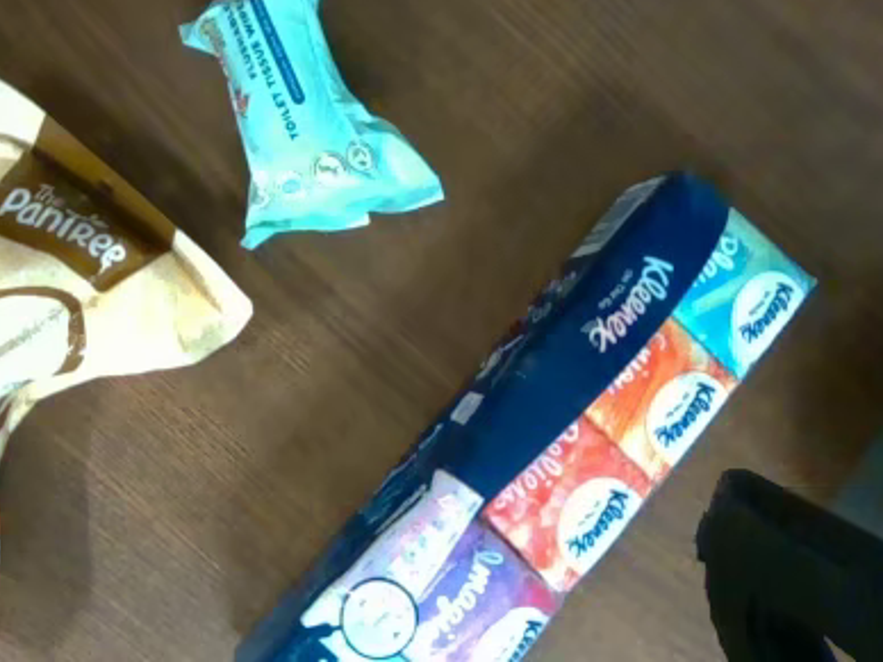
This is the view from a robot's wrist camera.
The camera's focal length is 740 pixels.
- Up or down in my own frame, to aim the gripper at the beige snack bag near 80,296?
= down
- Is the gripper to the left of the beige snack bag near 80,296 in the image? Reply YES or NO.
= NO
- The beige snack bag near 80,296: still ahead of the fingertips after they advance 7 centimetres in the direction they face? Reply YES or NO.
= YES
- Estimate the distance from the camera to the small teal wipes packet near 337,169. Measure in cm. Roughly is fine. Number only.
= 28
